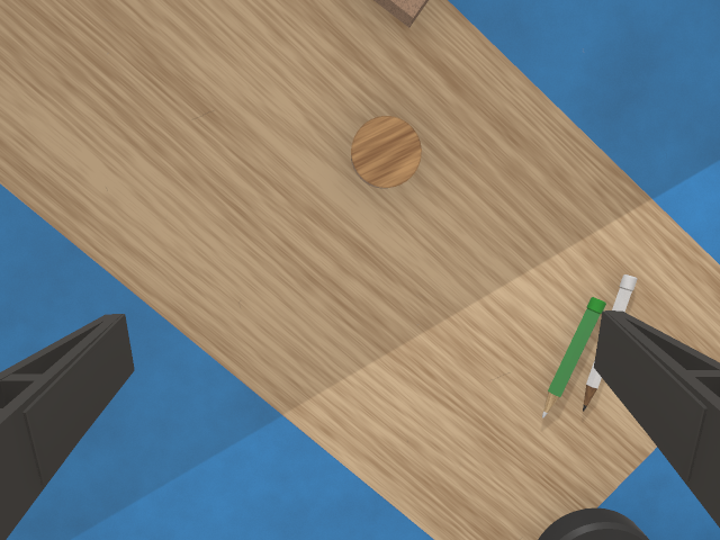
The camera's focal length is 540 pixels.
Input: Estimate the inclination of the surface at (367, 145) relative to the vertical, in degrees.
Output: 90°
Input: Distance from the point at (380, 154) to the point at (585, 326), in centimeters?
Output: 17.9 cm
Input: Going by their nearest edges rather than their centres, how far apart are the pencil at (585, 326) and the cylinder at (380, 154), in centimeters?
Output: 14.8 cm
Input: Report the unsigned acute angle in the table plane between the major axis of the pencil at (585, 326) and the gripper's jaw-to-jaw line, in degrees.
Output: 67°
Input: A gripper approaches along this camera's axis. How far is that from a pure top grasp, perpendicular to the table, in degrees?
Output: 8°
